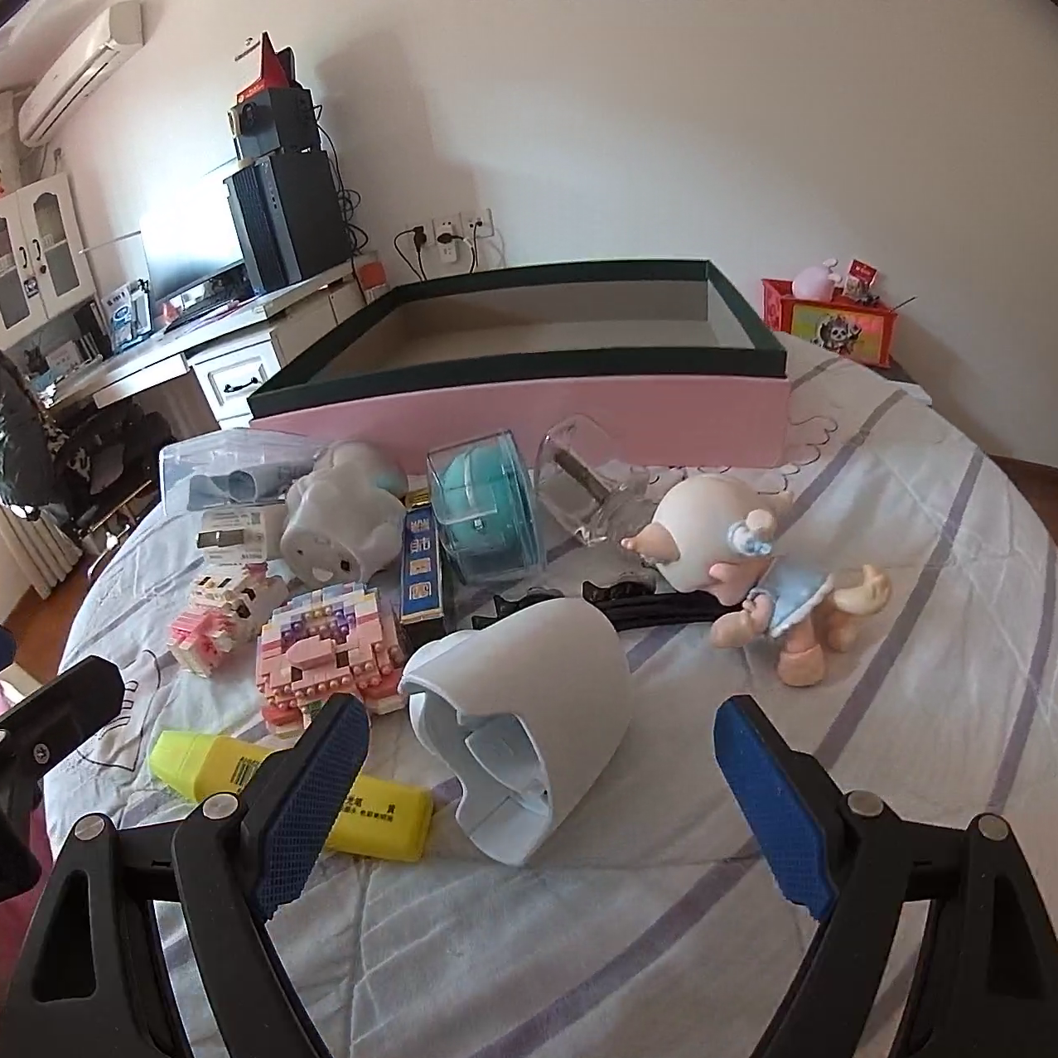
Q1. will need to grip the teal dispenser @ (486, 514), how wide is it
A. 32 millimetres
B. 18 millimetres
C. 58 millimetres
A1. A. 32 millimetres

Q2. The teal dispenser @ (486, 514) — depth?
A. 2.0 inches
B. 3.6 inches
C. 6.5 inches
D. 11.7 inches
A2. C. 6.5 inches

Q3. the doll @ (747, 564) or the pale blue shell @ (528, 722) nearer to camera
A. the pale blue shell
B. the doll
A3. A. the pale blue shell

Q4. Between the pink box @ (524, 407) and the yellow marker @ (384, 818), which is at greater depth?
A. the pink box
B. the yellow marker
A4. A. the pink box

